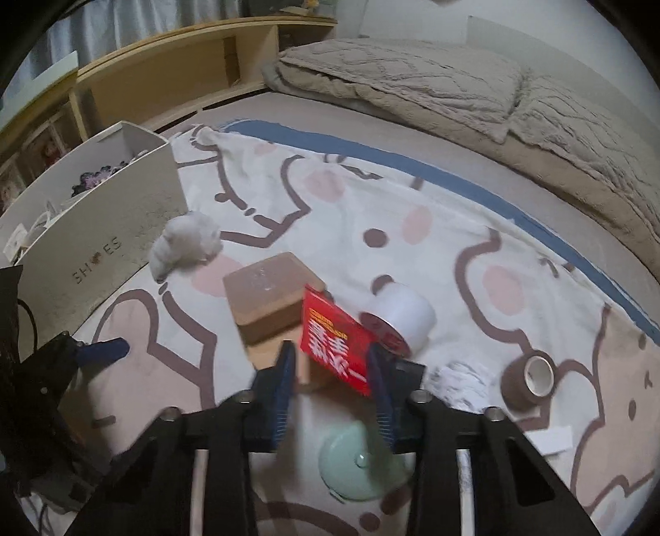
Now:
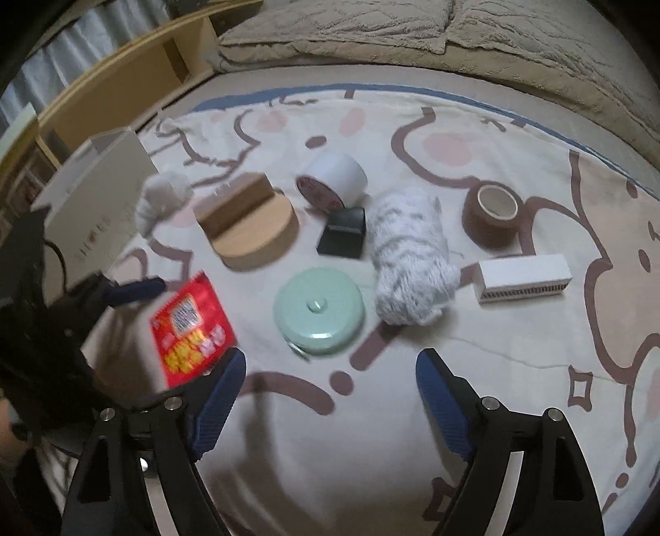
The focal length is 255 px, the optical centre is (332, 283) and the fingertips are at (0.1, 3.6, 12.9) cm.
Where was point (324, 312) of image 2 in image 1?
[369, 467]
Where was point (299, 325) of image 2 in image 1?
[343, 477]
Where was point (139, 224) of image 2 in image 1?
[153, 265]
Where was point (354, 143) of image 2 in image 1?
[417, 255]
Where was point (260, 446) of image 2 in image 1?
out of view
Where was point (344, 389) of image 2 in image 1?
[370, 527]
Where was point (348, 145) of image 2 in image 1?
[411, 256]
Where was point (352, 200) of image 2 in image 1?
[417, 348]
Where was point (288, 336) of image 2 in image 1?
[330, 484]
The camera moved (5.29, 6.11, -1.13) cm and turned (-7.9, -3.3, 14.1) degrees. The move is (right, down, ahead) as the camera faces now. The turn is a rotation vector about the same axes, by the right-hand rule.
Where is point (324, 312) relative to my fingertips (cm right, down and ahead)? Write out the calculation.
In image 1: (369, 467)
Lens distortion: too large to triangulate
Estimated depth: about 13.3 cm
Right of the camera = (x - centre x) * depth / focal length = (324 - 332) * 13.3 / 255 = -0.4 cm
Down from the camera = (y - centre y) * depth / focal length = (312 - 283) * 13.3 / 255 = 1.5 cm
From the fingertips = (right, down, depth) - fingertips = (-0.4, 1.5, 13.3) - (0.1, 3.6, 12.9) = (-0.5, -2.1, 0.4) cm
If I closed now, would that point be between the fingertips? no
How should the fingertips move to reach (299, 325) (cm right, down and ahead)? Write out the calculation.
In image 1: (343, 477)
Lens distortion: too large to triangulate
Estimated depth: about 13.2 cm
Right of the camera = (x - centre x) * depth / focal length = (299 - 332) * 13.2 / 255 = -1.7 cm
Down from the camera = (y - centre y) * depth / focal length = (325 - 283) * 13.2 / 255 = 2.2 cm
From the fingertips = (right, down, depth) - fingertips = (-1.7, 2.2, 13.2) - (0.1, 3.6, 12.9) = (-1.8, -1.4, 0.3) cm
If I closed now, would that point be between the fingertips? maybe
